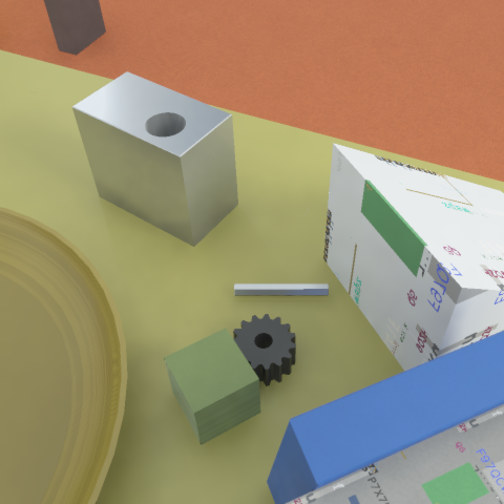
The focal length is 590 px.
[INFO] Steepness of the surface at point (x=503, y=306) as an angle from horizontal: 90°
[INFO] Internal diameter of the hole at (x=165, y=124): 0.8 in
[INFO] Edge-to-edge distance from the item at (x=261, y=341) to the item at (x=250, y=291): 0.8 in
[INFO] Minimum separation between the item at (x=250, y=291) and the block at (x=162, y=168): 1.6 in
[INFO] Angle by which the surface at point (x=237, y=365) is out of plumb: 90°
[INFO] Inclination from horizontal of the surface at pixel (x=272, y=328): 1°
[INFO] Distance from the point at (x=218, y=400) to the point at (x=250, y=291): 3.2 in
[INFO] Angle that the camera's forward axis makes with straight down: 42°
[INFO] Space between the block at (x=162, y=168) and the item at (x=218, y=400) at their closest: 3.2 in
